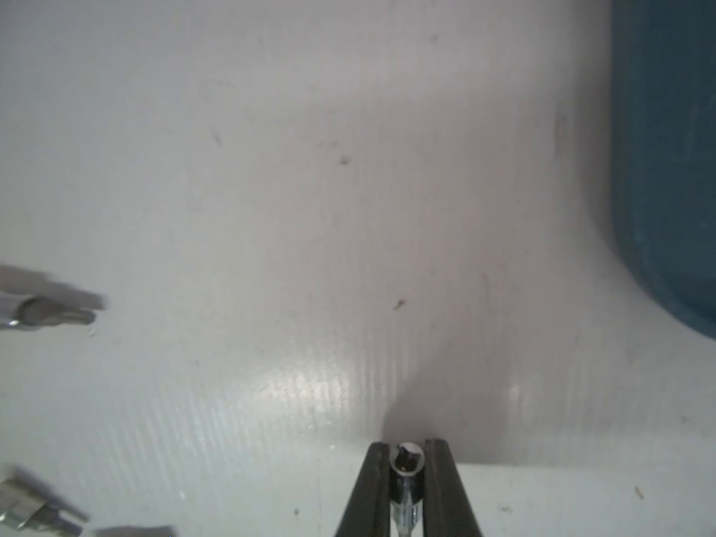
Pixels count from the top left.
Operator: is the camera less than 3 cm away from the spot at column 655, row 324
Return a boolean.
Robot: False
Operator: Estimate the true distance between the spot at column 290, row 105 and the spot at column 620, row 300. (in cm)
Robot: 9.9 cm
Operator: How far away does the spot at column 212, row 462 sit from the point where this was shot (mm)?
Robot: 106 mm
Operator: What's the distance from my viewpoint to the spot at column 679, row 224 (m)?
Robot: 0.069 m
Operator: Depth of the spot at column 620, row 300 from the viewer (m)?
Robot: 0.076 m
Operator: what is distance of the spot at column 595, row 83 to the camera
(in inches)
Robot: 2.6 in
